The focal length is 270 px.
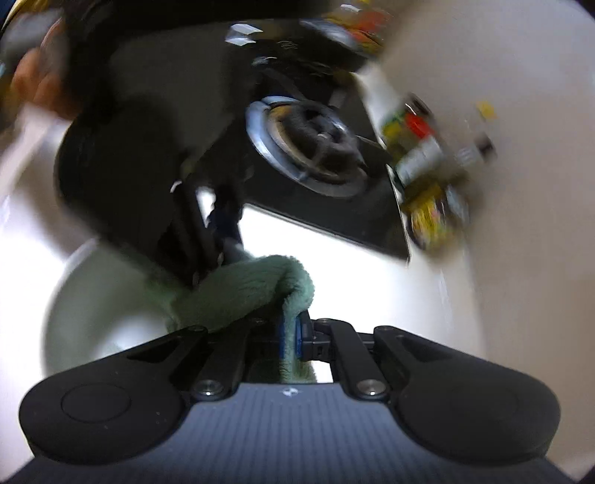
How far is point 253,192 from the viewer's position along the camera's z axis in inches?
12.00

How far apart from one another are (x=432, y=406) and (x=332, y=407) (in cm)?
2.2

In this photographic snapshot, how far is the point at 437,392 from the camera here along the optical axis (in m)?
0.049

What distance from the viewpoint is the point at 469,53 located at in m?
0.429

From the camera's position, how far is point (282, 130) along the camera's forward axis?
1.166 ft

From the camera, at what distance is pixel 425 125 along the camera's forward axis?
46.9 centimetres

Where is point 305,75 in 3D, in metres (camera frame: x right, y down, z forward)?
(0.036, -0.363, 0.535)

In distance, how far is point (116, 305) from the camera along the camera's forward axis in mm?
184

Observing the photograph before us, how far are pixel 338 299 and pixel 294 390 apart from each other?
0.253m

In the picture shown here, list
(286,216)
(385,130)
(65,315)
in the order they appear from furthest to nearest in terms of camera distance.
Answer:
(385,130) > (286,216) > (65,315)

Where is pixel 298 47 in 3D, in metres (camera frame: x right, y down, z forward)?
(0.022, -0.434, 0.517)

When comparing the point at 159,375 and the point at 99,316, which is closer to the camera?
the point at 159,375

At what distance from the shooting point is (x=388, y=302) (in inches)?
13.31

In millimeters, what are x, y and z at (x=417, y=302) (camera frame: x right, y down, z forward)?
(187, 89, 367)

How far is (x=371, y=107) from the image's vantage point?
631 millimetres

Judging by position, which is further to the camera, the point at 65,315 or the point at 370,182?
the point at 370,182

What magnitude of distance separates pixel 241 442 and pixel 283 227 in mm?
275

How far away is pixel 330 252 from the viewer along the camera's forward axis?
32.7cm

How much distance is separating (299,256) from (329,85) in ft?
1.549

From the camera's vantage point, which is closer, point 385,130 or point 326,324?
point 326,324

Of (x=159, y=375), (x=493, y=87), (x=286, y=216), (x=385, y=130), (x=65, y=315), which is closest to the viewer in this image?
(x=159, y=375)

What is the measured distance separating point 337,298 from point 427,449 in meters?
0.270

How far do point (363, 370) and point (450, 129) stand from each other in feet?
1.502
